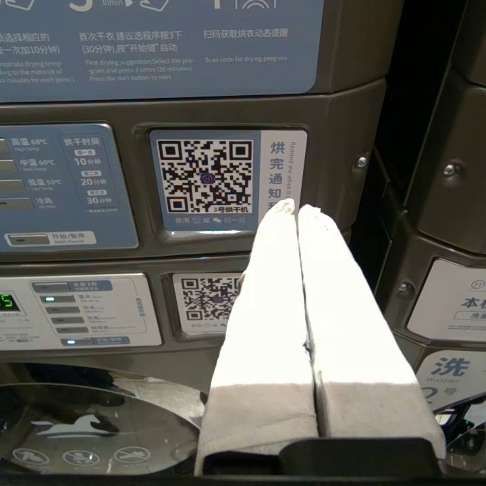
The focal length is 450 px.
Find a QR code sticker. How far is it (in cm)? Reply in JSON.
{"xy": [205, 166], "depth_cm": 29.4}
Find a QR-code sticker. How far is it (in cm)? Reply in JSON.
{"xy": [205, 291], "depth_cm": 38.5}
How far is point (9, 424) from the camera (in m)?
0.604
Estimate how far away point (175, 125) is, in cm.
26.9
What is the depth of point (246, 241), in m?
0.344
